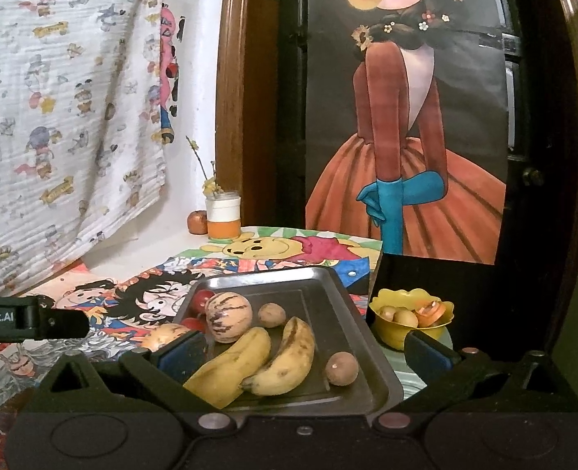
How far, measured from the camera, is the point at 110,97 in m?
0.481

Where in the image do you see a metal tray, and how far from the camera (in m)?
(343, 304), 0.335 m

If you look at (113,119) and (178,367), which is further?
(113,119)

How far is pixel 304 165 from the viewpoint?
0.906 m

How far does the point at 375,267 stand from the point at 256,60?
2.065 feet

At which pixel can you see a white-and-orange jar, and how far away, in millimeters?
[222,218], 674 millimeters

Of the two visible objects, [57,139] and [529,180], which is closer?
[57,139]

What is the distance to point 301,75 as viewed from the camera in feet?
2.768

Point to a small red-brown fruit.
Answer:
[197, 222]

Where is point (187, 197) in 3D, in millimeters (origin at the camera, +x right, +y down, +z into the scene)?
(-264, -101, 775)

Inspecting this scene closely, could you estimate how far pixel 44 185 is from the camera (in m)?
0.372

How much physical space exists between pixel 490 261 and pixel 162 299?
2.759ft

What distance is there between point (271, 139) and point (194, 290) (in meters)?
0.610

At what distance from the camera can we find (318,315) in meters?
0.338

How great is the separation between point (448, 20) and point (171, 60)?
0.763 metres

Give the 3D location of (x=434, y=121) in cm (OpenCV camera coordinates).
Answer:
(39.2, -31.9, 73.6)

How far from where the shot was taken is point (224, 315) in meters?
0.278

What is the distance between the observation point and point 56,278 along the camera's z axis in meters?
0.416

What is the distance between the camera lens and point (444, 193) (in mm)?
770

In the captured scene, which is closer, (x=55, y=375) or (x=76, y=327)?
(x=55, y=375)
